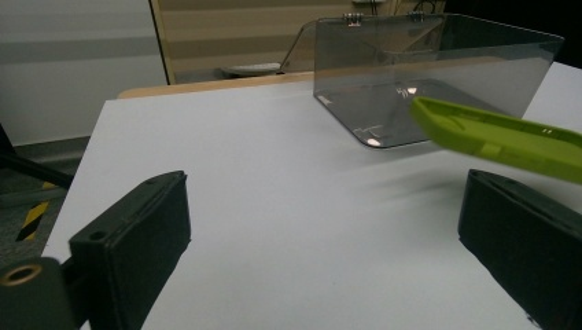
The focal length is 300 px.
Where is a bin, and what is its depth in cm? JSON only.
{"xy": [438, 76], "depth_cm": 27.8}
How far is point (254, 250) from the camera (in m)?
0.203
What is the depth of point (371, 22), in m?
0.405
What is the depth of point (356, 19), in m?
0.395
